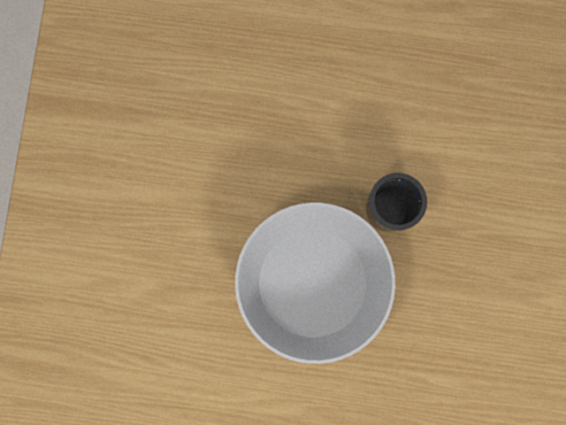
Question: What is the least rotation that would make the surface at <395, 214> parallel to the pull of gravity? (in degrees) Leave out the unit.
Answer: 90

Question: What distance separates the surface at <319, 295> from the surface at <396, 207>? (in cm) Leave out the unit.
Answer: 10

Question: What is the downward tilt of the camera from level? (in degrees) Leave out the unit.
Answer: 84

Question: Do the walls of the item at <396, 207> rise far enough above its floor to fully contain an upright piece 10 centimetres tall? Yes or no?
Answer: no

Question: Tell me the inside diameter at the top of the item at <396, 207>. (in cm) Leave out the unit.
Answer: 4

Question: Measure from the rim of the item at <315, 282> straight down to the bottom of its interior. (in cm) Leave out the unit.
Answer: 5

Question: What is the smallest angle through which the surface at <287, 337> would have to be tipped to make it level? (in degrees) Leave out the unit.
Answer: 67

